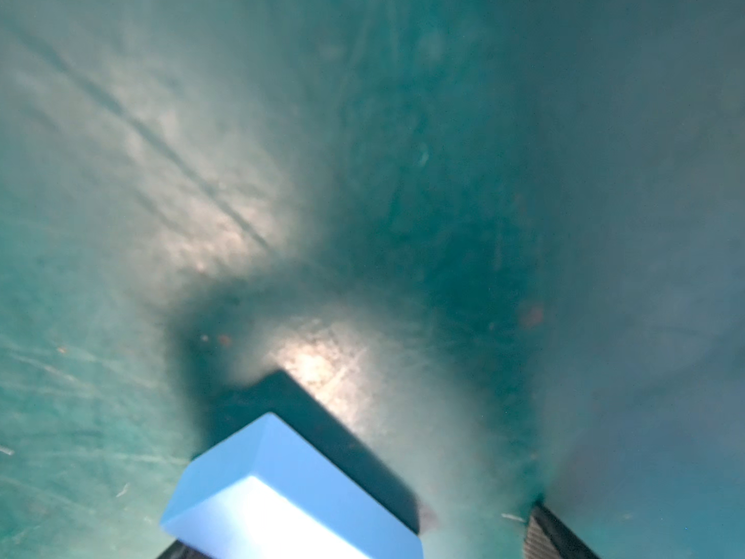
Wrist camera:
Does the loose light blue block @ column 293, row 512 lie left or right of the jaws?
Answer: left
